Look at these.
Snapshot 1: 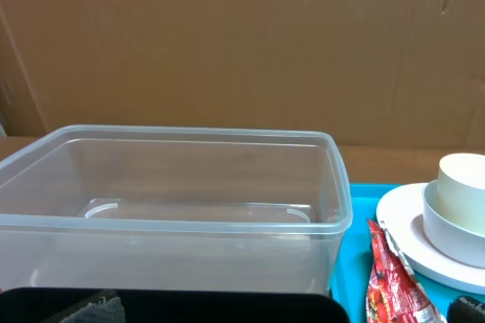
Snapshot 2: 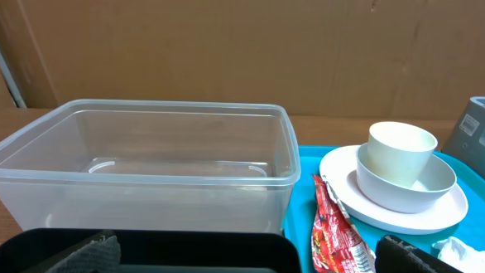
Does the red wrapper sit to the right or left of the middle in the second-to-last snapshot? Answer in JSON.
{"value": "right"}

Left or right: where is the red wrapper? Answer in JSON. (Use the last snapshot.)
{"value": "right"}

